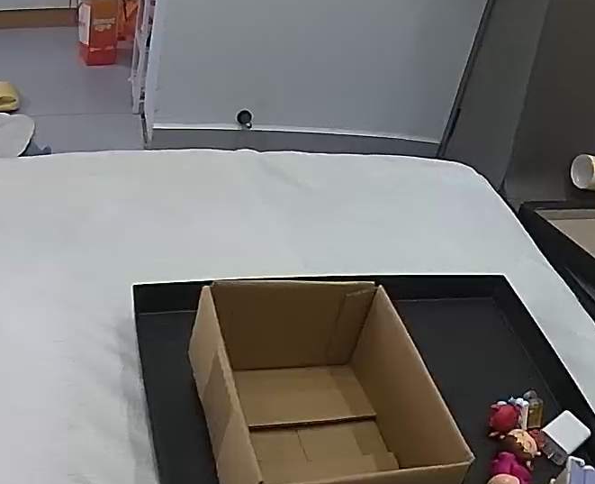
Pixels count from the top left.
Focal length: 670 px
### Could you estimate how far the point at 109,50 is from the camera?
[A] 2384 millimeters
[B] 4574 millimeters
A

### Work out how far the point at 343,316 is from the camera's viewpoint.
[A] 1040 millimeters
[B] 316 millimeters
[C] 573 millimeters
C

### What depth does the camera see the point at 162,24 at?
[A] 1808 millimeters
[B] 3602 millimeters
[C] 14290 millimeters
[D] 7174 millimeters
A

### For this image, determine the depth of the point at 365,333.
[A] 886 millimeters
[B] 578 millimeters
B

